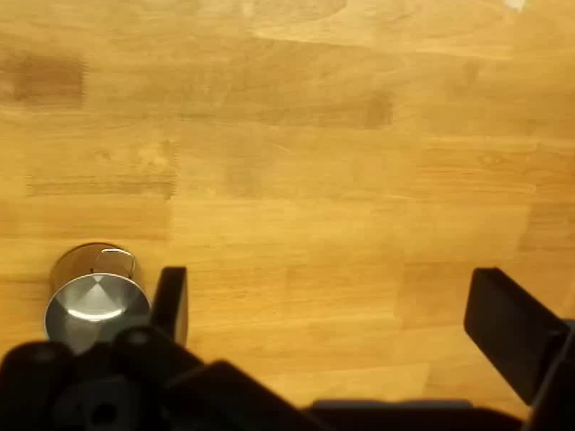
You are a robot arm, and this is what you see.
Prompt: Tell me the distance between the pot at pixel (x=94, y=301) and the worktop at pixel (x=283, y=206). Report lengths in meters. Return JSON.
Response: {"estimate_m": 0.211}

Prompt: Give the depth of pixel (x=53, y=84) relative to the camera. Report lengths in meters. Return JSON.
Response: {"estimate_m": 0.421}

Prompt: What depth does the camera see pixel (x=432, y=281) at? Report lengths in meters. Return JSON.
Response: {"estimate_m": 0.647}

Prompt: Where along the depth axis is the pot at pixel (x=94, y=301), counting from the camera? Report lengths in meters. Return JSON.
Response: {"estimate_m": 0.497}

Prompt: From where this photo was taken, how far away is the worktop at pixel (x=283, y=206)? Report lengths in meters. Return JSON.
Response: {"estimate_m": 0.539}

